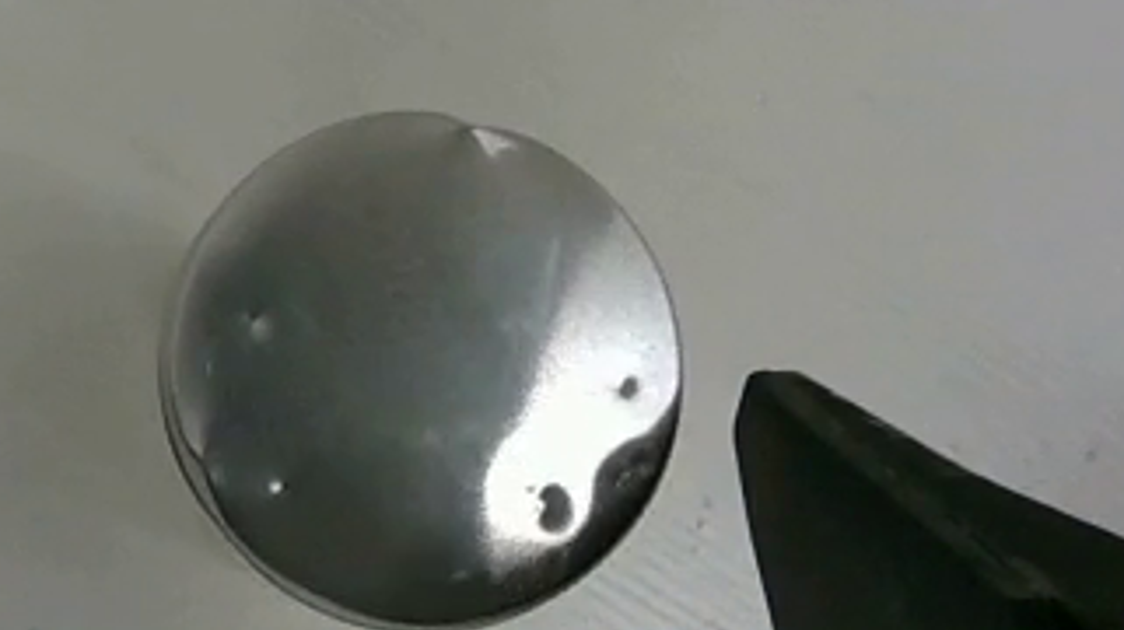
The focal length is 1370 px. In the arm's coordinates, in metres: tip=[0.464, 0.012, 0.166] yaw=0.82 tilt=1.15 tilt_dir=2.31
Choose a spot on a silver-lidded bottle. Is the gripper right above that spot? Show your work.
Silver-lidded bottle: pixel (425, 372)
Spot straight below the gripper: (350, 406)
Offset right in the picture: about 0.008 m
Offset up in the picture: about 0.003 m
Picture right, in the arm's axes = (cos(yaw), sin(yaw)) = (cos(0.82), sin(0.82)) = (0.682, 0.731)
Picture up, in the arm's axes = (-sin(yaw), cos(yaw)) = (-0.731, 0.682)
Move = offset right * picture right + offset up * picture up = 0.008 * (0.682, 0.731) + 0.003 * (-0.731, 0.682) = (0.003, 0.008) m
New position = tip + move = (0.464, 0.012) + (0.003, 0.008) = (0.467, 0.020) m
Distance to move = sqrt(0.003^2 + 0.008^2) = 0.009 m
Lined up (within 0.02 m)? 0.009 < 0.02, so yes
